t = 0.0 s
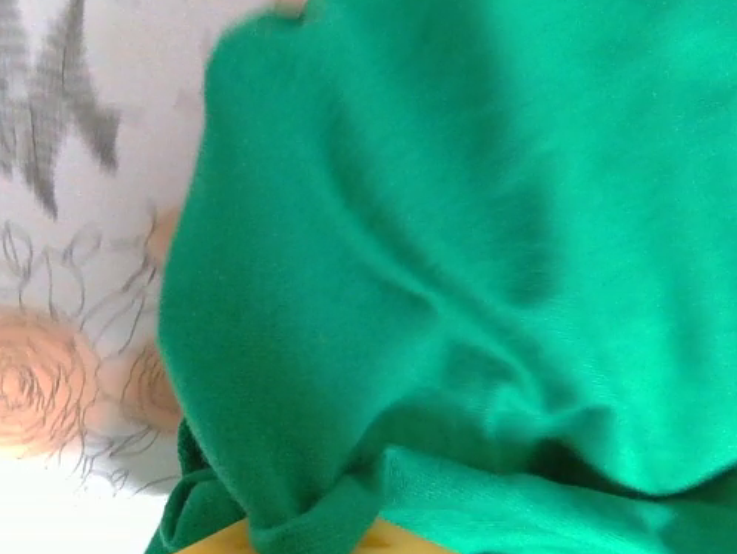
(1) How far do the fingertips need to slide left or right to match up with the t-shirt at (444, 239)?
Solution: 1.5 inches right to line up with the t-shirt at (444, 239).
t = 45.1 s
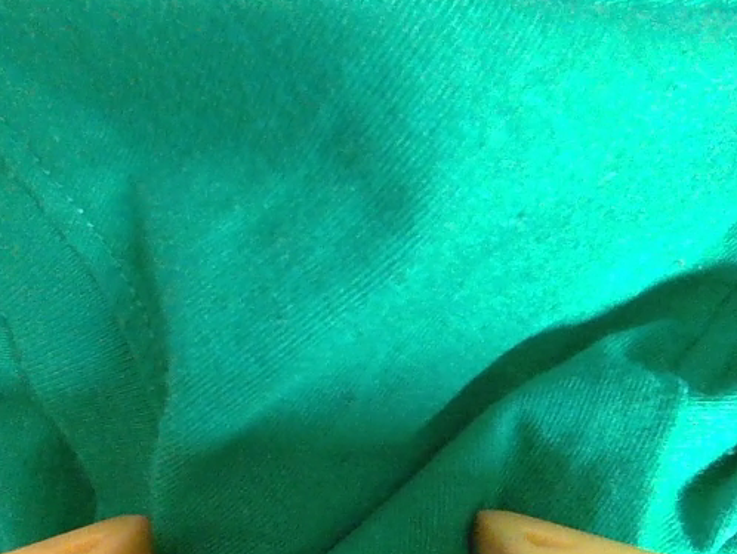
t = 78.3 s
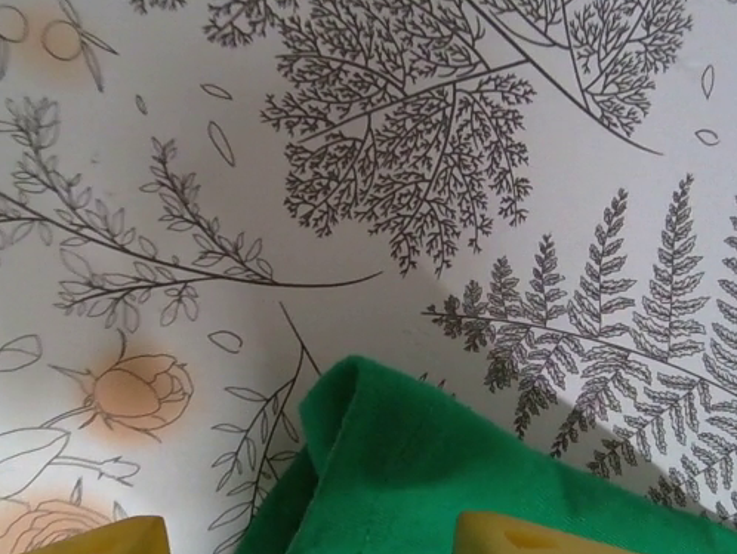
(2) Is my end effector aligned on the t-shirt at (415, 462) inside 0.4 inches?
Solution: no
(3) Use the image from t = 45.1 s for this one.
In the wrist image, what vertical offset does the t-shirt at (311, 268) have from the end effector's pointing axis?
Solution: Jog 1.7 inches up.
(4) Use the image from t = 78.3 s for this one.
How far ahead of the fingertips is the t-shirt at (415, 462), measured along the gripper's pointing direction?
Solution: The t-shirt at (415, 462): 0.9 inches.
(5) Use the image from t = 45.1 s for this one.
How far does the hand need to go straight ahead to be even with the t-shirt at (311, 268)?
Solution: 0.3 inches along the approach axis.
